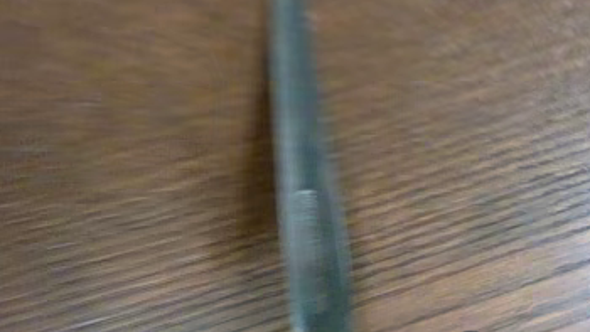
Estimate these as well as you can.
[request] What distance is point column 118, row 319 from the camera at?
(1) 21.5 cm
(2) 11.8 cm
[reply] 2
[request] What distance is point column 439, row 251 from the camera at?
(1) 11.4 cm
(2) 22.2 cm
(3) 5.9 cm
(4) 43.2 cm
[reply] 1
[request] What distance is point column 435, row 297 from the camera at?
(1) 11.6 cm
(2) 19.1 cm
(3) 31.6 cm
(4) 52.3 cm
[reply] 1
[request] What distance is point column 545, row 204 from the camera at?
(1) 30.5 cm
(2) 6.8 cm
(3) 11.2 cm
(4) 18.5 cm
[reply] 3
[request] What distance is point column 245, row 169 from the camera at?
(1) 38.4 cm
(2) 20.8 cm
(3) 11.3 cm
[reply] 3
